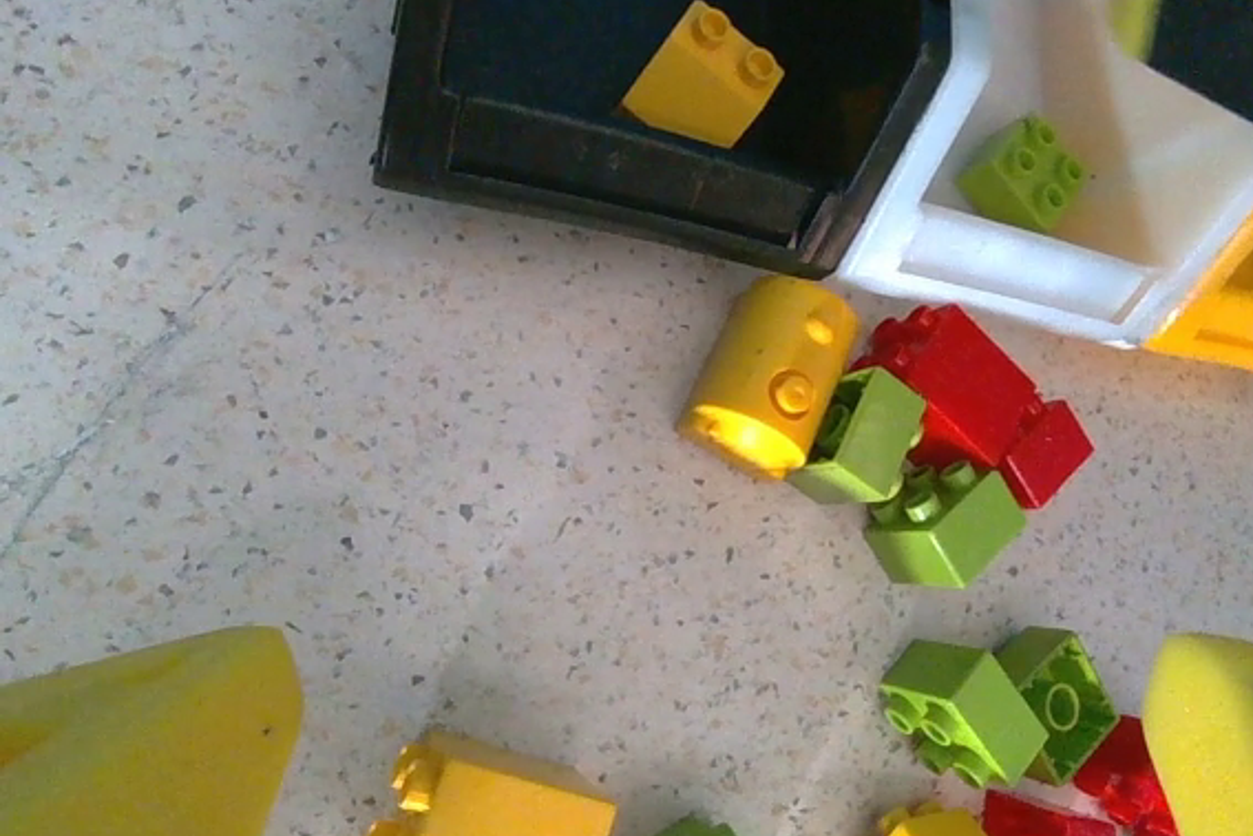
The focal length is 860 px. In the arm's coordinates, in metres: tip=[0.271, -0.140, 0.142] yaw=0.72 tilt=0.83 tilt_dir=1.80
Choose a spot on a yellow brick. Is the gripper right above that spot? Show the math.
Yellow brick: pixel (493, 819)
Where the gripper would land: (470, 613)
Error right in the picture: about 0.001 m
Error up in the picture: about -0.040 m
Picture right, in the arm's axes = (cos(yaw), sin(yaw)) = (cos(0.72), sin(0.72)) = (0.752, 0.659)
Picture up, in the arm's axes = (-sin(yaw), cos(yaw)) = (-0.659, 0.752)
Move = error right * picture right + error up * picture up = 0.001 * (0.752, 0.659) + (-0.040) * (-0.659, 0.752) = (0.027, -0.029) m
Target = tip + move = (0.271, -0.140) + (0.027, -0.029) = (0.298, -0.169) m
Distance to move = sqrt(0.027^2 + (-0.029)^2) = 0.040 m
Lined up (within 0.02 m)? 0.040 >= 0.02, so no
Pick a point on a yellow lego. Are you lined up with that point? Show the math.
Yellow lego: pixel (710, 82)
Where the gripper would land: (470, 613)
Error right in the picture: about 0.047 m
Error up in the picture: about 0.137 m
Picture right, in the arm's axes = (cos(yaw), sin(yaw)) = (cos(0.72), sin(0.72)) = (0.752, 0.659)
Picture up, in the arm's axes = (-sin(yaw), cos(yaw)) = (-0.659, 0.752)
Move = error right * picture right + error up * picture up = 0.047 * (0.752, 0.659) + 0.137 * (-0.659, 0.752) = (-0.055, 0.134) m
Target = tip + move = (0.271, -0.140) + (-0.055, 0.134) = (0.216, -0.006) m
Distance to move = sqrt((-0.055)^2 + 0.134^2) = 0.145 m
Lined up (within 0.02 m)? 0.145 >= 0.02, so no
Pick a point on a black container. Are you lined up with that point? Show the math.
Black container: pixel (538, 1)
Where the gripper would land: (470, 613)
Error right in the picture: about 0.005 m
Error up in the picture: about 0.165 m
Picture right, in the arm's axes = (cos(yaw), sin(yaw)) = (cos(0.72), sin(0.72)) = (0.752, 0.659)
Picture up, in the arm's axes = (-sin(yaw), cos(yaw)) = (-0.659, 0.752)
Move = error right * picture right + error up * picture up = 0.005 * (0.752, 0.659) + 0.165 * (-0.659, 0.752) = (-0.105, 0.127) m
Target = tip + move = (0.271, -0.140) + (-0.105, 0.127) = (0.166, -0.013) m
Distance to move = sqrt((-0.105)^2 + 0.127^2) = 0.165 m
Lined up (within 0.02 m)? 0.165 >= 0.02, so no
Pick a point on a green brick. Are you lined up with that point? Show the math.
Green brick: pixel (1048, 664)
Where the gripper would land: (470, 613)
Error right in the picture: about 0.170 m
Error up in the picture: about -0.017 m
Picture right, in the arm's axes = (cos(yaw), sin(yaw)) = (cos(0.72), sin(0.72)) = (0.752, 0.659)
Picture up, in the arm's axes = (-sin(yaw), cos(yaw)) = (-0.659, 0.752)
Move = error right * picture right + error up * picture up = 0.170 * (0.752, 0.659) + (-0.017) * (-0.659, 0.752) = (0.139, 0.099) m
Target = tip + move = (0.271, -0.140) + (0.139, 0.099) = (0.410, -0.041) m
Distance to move = sqrt(0.139^2 + 0.099^2) = 0.171 m
Lined up (within 0.02 m)? 0.171 >= 0.02, so no
